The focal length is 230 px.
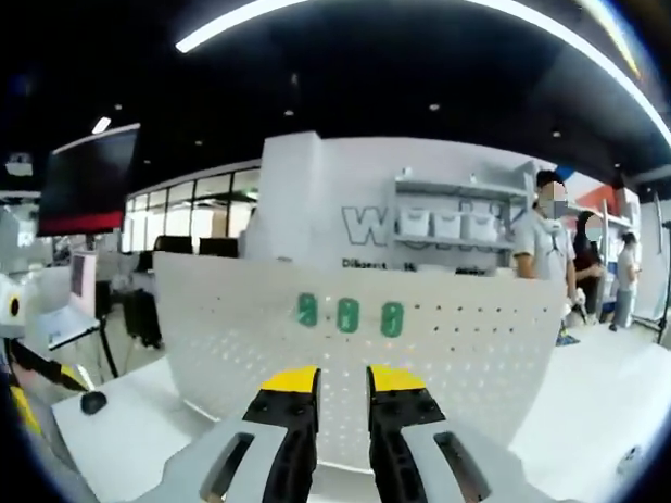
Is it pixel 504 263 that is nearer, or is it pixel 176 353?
pixel 176 353

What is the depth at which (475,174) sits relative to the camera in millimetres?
2356

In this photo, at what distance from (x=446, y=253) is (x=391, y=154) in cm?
139.1

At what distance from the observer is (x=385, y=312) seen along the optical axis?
25.4 centimetres

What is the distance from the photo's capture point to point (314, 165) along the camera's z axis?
107.49 inches

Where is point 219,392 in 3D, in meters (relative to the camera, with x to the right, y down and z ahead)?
(-0.226, 0.268, 0.341)

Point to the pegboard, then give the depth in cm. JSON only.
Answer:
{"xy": [458, 349], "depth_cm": 23.0}

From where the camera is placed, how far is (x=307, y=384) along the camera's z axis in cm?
8.5

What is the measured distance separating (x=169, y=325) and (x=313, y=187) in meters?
2.550

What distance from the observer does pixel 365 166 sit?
275.4cm

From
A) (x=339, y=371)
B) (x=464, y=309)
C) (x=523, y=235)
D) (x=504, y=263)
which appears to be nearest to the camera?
(x=464, y=309)

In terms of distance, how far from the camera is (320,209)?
9.566ft

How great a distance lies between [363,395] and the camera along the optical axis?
26.4cm

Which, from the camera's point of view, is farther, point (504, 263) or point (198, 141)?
point (198, 141)

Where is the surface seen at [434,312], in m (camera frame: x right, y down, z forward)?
(0.113, 0.069, 0.239)

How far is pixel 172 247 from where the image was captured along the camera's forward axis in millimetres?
2428

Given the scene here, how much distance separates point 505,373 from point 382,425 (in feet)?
0.909

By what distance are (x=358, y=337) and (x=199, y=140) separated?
3.780m
